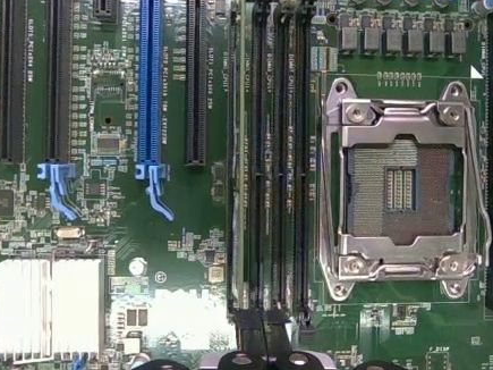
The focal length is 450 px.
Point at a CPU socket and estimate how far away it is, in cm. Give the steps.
Position in the image: (401, 184)
Edges: (404, 101), (404, 279)
Span in pixels = 279 − 101 = 178 px
True span ≈ 8.3 cm
Distance from the camera = focal length × true span ÷ span in pixels = 450 × 8.3 ÷ 178 = 21.0 cm
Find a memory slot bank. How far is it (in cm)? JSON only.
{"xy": [285, 154], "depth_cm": 20.7}
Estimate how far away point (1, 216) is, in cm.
20.0
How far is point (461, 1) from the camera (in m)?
0.215
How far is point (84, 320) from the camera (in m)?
0.196
